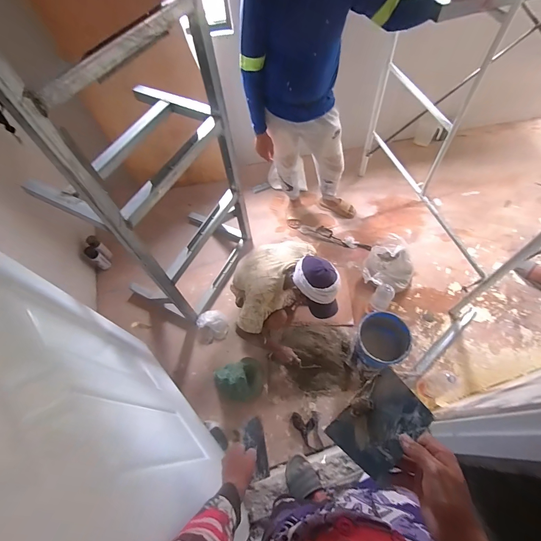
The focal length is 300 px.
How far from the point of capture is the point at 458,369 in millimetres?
1614

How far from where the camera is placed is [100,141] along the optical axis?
5.944 feet

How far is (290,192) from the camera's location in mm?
2056

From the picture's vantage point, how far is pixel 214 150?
2.196 metres

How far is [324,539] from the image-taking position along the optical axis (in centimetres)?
42.8

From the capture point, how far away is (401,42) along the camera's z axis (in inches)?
75.11

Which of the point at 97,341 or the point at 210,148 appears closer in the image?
the point at 97,341

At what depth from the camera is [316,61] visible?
1.213m

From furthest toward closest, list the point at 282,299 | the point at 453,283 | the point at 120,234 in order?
the point at 453,283 → the point at 282,299 → the point at 120,234

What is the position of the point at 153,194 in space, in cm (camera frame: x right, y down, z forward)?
(-43.0, -28.0, 112.1)

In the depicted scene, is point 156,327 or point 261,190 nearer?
point 156,327

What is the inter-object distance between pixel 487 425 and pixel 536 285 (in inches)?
49.64

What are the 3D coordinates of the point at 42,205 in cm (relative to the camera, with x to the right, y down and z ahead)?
(-140.1, -39.9, 188.4)

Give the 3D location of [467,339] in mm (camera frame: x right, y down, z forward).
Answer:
(1120, 388, 1700)

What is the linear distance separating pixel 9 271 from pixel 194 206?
1.643 m

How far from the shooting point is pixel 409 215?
2169mm

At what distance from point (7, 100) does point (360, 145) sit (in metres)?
1.842

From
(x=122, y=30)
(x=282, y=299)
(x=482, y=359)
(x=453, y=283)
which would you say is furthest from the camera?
(x=453, y=283)

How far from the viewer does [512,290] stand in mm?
1773

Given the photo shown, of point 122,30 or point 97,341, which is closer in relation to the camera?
point 122,30

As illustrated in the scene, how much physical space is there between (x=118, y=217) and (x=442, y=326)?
1711mm

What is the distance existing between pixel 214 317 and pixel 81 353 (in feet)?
2.608

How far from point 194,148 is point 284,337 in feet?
3.567
